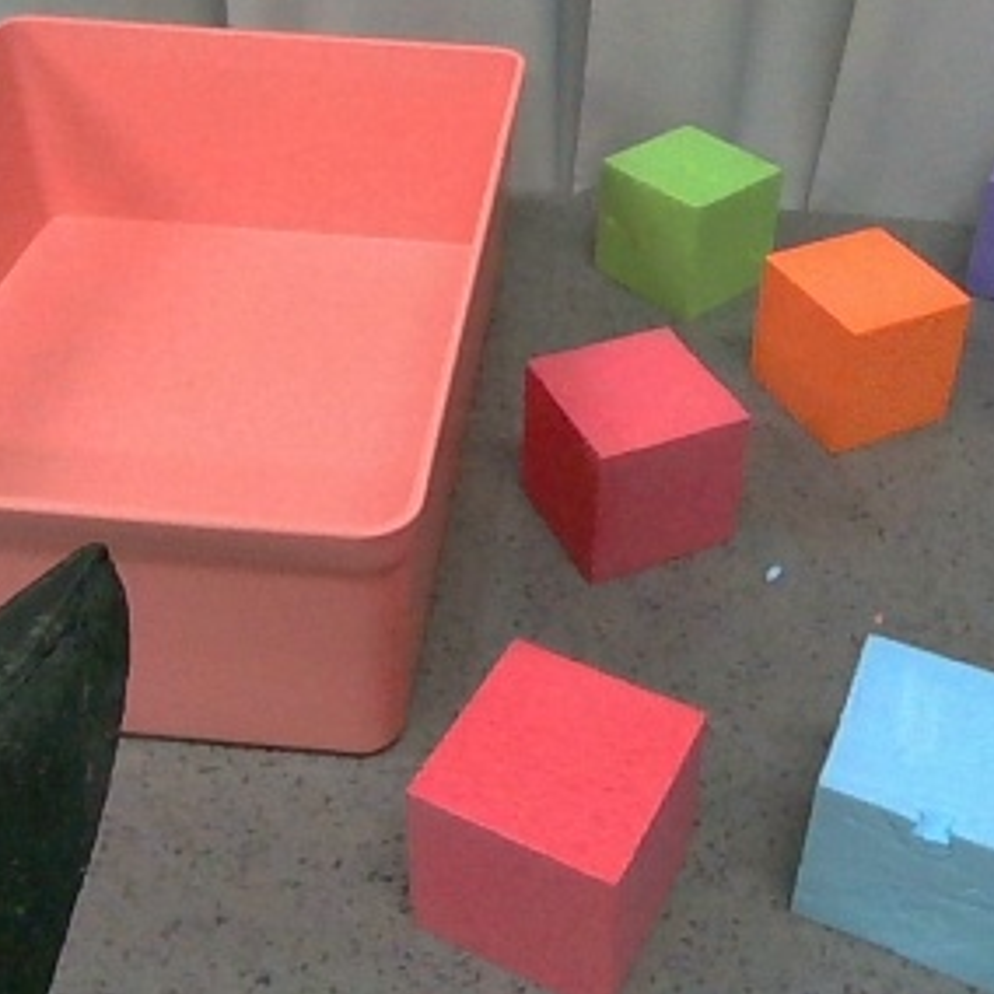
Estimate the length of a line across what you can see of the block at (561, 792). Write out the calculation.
True size ≈ 8.1 cm
Edges: (482, 958), (616, 680)
Apparent size = sqrt((616 - 482)^2 + (958 - 680)^2) = 309 px
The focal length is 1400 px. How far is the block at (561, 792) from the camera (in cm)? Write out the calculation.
Depth = focal length * true size / apparent size = 1400 * 8.1 / 309 = 36.7 cm
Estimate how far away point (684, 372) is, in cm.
50.8
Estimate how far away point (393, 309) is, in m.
0.637
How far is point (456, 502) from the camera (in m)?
0.531
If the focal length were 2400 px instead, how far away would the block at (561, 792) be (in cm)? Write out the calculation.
Depth = focal length * true size / apparent size = 2400 * 8.1 / 309 = 62.9 cm
